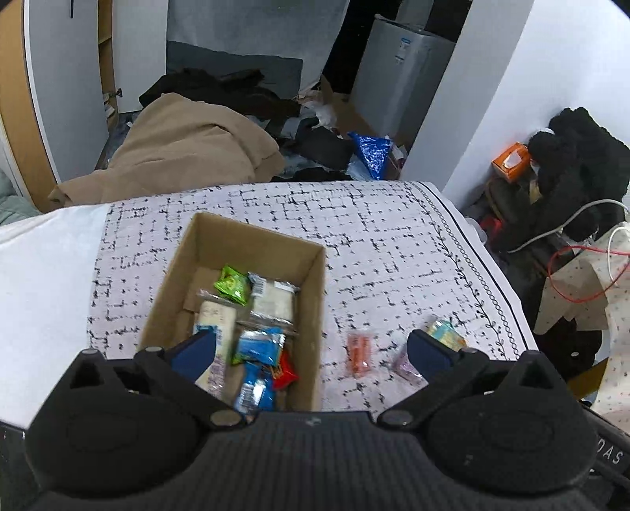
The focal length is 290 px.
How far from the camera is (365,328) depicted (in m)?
0.380

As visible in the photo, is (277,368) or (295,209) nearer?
(277,368)

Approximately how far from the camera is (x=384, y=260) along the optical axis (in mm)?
456

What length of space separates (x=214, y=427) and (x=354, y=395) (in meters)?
0.302

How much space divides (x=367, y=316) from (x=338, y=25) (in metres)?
1.879

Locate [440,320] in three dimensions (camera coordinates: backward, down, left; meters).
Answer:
(-0.377, 0.084, -0.182)

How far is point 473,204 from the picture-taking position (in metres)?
0.996

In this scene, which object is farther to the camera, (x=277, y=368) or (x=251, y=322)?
(x=251, y=322)

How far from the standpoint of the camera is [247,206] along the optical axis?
476 mm

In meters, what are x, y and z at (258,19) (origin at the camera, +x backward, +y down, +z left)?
(-1.270, -1.435, 0.309)

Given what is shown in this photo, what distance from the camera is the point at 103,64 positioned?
1023 mm

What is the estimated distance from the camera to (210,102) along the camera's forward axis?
1.189 metres

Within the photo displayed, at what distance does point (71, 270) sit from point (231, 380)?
0.295 metres

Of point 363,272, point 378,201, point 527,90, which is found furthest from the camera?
point 527,90

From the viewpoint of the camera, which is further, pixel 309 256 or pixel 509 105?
pixel 509 105

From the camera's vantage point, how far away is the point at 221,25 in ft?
4.070

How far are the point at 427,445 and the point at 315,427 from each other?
0.026 m

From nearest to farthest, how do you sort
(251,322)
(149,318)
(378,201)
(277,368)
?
(149,318), (277,368), (251,322), (378,201)

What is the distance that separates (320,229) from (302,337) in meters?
0.219

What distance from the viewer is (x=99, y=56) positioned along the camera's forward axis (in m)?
0.954

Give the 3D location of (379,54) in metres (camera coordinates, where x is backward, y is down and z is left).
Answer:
(-1.190, -1.051, -0.351)

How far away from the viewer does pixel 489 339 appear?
0.396 meters

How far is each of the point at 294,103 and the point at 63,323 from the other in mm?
1493
